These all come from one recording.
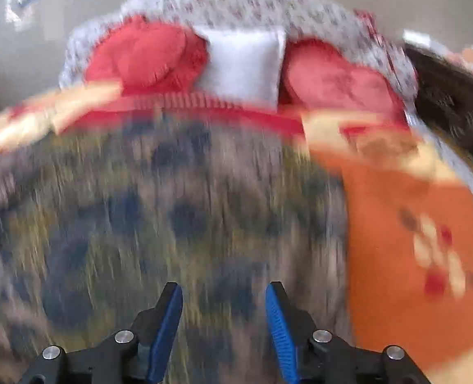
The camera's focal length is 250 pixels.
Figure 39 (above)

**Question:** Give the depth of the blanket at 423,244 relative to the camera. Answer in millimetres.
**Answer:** 187mm

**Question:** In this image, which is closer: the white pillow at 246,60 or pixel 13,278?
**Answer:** Pixel 13,278

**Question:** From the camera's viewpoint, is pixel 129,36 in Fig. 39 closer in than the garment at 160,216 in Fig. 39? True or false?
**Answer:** False

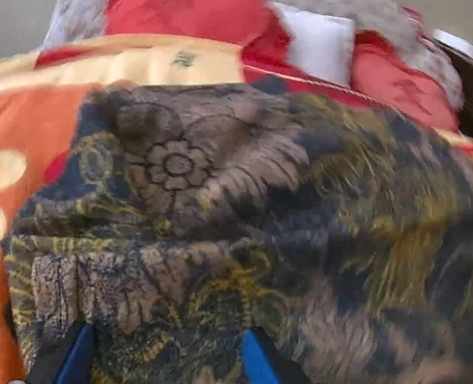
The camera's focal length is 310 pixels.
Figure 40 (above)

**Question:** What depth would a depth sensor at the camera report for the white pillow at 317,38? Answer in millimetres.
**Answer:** 655mm

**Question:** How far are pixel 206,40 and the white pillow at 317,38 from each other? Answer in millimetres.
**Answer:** 394mm

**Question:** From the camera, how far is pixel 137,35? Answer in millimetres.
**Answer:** 360mm

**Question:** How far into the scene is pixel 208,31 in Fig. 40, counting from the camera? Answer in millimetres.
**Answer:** 540mm

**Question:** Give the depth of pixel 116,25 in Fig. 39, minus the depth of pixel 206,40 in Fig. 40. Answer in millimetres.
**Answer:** 309mm

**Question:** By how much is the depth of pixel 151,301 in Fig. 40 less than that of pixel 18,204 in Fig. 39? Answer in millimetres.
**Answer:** 77mm

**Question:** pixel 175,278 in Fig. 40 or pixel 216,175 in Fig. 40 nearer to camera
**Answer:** Pixel 175,278 in Fig. 40

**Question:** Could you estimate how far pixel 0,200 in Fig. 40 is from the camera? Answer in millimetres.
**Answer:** 127mm

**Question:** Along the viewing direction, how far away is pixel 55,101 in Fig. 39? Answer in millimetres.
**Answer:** 344mm

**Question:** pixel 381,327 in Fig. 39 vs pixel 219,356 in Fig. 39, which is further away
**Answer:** Pixel 381,327 in Fig. 39

